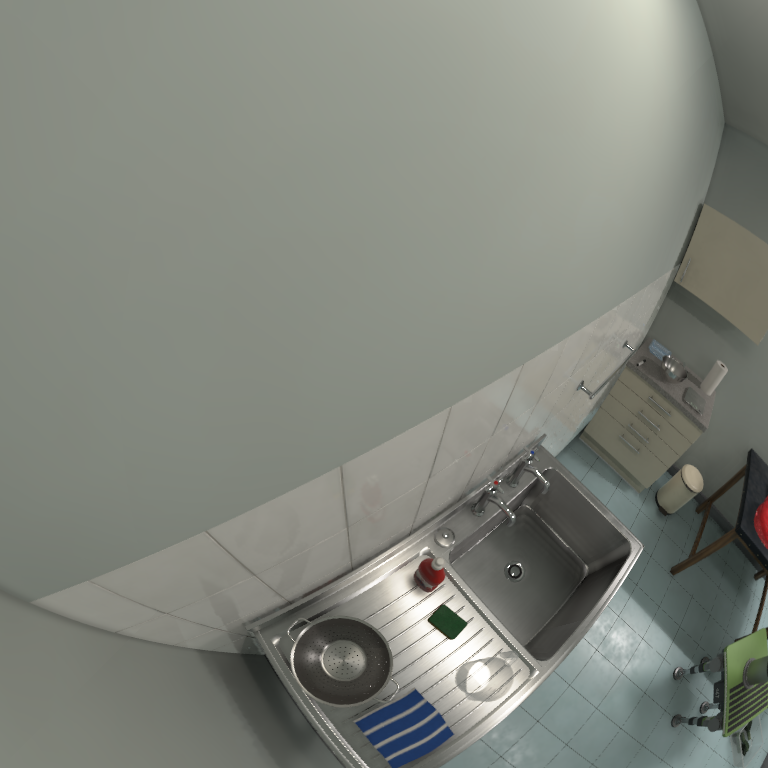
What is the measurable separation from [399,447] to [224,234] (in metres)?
0.401

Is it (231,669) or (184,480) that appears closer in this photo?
(184,480)

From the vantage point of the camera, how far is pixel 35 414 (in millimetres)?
150

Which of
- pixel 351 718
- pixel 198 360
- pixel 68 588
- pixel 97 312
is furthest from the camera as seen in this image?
pixel 351 718

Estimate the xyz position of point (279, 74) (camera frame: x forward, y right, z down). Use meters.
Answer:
(0.130, -0.061, -0.181)

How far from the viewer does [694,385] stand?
1617 mm

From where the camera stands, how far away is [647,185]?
0.515m

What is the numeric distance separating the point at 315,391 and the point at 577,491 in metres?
1.164

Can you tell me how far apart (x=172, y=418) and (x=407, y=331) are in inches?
9.57

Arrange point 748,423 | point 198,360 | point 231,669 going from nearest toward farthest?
1. point 198,360
2. point 231,669
3. point 748,423

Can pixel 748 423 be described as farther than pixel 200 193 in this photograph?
Yes

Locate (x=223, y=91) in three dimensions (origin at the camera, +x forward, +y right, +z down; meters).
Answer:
(0.121, -0.089, -0.163)

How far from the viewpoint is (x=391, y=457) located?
51.7 cm

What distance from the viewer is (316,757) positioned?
69.1 centimetres

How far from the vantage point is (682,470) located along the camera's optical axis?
5.630ft

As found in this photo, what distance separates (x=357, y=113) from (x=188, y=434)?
0.285m

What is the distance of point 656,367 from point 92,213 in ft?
8.305

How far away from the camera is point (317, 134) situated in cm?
17.1

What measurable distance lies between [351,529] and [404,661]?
0.466 metres

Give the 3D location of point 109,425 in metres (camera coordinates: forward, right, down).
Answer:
(0.201, -0.215, 0.033)

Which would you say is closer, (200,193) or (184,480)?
(200,193)

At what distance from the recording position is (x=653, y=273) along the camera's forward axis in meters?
1.030

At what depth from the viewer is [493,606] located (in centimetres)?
101.1
